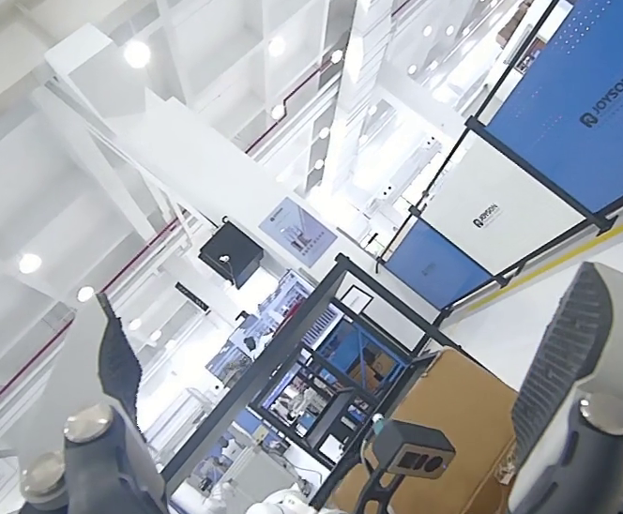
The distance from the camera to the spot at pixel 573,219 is 9.1ft.
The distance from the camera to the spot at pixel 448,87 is 21.0ft.
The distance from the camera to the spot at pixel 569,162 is 8.4ft.
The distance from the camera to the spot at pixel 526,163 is 9.0ft.
